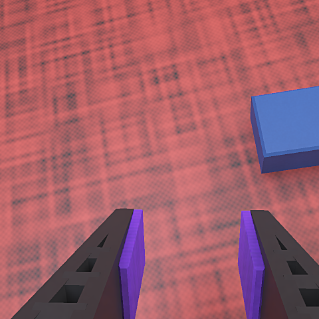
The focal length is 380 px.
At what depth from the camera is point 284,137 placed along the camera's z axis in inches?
5.19

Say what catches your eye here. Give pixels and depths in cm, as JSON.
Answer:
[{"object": "block", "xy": [306, 128], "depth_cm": 13.2}]

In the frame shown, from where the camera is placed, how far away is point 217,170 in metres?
0.151

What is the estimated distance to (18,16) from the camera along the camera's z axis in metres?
0.206

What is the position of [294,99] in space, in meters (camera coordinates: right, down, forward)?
(0.050, -0.022, 0.137)

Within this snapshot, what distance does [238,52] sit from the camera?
0.172 m

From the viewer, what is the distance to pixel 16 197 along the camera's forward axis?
0.536ft

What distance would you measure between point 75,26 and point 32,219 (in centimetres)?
10.0

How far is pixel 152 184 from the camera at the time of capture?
15.4 cm

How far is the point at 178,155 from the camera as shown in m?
0.157

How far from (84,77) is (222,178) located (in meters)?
0.083

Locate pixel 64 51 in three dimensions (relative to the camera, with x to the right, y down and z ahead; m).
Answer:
(-0.047, -0.053, 0.191)

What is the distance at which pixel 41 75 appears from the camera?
187 millimetres
